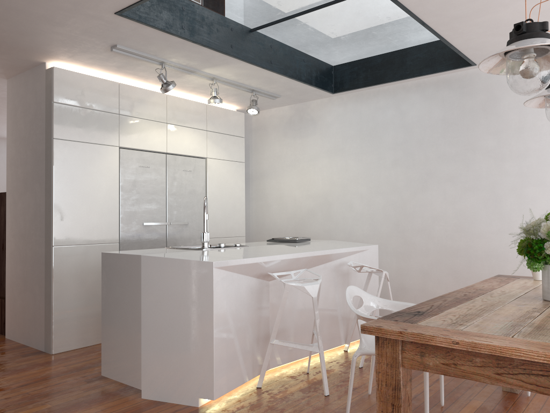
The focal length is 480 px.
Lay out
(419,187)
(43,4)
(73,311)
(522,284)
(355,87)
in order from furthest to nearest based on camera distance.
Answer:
1. (355,87)
2. (419,187)
3. (73,311)
4. (43,4)
5. (522,284)

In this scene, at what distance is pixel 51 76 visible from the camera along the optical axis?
4080 millimetres

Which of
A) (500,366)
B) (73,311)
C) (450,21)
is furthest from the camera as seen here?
(73,311)

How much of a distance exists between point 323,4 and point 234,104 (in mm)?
2224

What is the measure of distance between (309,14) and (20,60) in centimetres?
251

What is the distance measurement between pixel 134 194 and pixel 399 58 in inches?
117

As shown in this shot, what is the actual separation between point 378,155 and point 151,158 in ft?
7.75

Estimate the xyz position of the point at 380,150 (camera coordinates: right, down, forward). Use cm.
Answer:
(111, -59, 504)

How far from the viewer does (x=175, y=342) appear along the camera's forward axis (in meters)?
2.93

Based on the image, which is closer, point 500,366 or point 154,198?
point 500,366

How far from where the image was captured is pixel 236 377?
3031 mm

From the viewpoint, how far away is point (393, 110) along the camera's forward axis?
495cm

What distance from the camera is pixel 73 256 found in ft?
13.7

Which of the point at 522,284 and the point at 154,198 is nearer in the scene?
the point at 522,284

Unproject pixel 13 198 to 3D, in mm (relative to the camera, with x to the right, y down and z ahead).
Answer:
(-2482, -74, 4523)

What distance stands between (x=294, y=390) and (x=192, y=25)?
277 centimetres

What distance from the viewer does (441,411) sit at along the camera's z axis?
9.09ft

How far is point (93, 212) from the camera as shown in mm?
4322

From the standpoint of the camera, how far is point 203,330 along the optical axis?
286 centimetres

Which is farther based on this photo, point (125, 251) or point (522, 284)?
point (125, 251)

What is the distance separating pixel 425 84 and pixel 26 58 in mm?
3675

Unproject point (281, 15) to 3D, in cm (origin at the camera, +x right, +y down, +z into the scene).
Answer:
(5, -158, 394)

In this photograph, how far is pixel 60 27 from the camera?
341 centimetres
